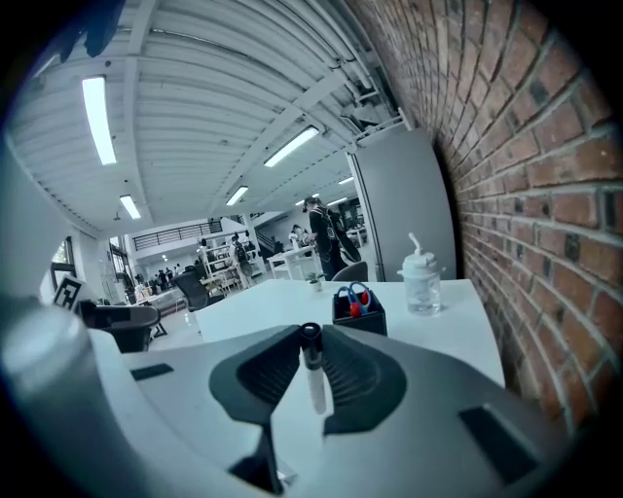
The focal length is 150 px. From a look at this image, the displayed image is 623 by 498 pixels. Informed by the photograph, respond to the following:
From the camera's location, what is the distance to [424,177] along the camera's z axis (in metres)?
0.704

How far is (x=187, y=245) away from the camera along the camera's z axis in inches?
166.05

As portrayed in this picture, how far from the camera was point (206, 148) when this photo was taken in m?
1.917

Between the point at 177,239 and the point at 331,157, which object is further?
the point at 177,239

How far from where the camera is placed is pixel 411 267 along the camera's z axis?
1.019 feet

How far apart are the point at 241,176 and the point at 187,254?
3472 millimetres

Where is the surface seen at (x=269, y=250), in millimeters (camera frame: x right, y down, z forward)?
(-1434, 30, 4797)

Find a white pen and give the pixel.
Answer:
(316, 383)

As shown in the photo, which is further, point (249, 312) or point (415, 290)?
point (249, 312)

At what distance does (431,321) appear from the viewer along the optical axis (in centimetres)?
28.0

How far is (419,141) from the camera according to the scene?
2.163 ft

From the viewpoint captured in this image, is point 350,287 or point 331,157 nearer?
point 350,287

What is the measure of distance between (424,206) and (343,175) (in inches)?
182.39

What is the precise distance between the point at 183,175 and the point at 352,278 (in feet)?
12.082

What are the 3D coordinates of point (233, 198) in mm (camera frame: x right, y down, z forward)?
(-2197, -1414, 3690)

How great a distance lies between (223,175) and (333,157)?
292.1 centimetres

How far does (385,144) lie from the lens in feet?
2.563

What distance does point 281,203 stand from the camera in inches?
190.01
